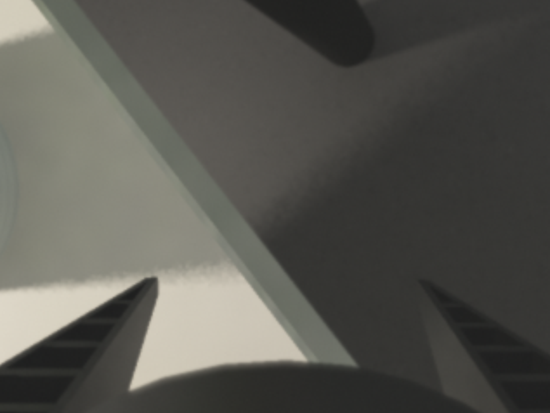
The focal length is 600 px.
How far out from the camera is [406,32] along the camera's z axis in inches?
37.58

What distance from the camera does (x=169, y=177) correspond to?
0.188 metres

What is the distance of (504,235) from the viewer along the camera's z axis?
956mm

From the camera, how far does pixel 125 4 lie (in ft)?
3.514

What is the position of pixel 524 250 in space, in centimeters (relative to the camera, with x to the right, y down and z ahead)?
(39.7, 6.9, 95.1)

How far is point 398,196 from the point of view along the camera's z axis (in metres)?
0.990

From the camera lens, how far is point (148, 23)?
1.065m

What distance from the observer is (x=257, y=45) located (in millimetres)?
1019

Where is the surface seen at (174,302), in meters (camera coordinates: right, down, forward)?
(-0.032, 0.030, 0.192)

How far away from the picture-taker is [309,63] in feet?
3.282

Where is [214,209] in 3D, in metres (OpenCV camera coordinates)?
(-0.020, 0.001, 0.197)

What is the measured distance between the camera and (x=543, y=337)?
96.0 centimetres
